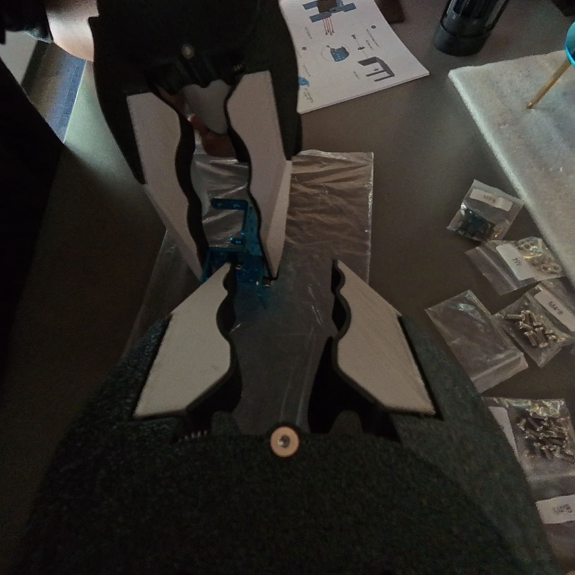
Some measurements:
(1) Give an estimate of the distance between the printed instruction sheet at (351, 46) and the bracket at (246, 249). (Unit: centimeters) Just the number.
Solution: 32
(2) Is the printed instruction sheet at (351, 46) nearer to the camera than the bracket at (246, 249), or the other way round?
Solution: bracket
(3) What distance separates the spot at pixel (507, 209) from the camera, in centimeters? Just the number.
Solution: 20
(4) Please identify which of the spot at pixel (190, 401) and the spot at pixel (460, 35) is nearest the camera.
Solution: spot at pixel (190, 401)
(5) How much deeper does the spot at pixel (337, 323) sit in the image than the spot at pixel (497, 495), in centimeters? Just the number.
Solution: 6
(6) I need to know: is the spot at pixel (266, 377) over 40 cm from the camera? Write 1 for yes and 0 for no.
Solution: 0
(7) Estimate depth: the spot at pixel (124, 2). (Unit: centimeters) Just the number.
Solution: 11
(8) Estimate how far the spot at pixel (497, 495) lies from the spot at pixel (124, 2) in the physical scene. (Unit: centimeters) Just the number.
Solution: 21
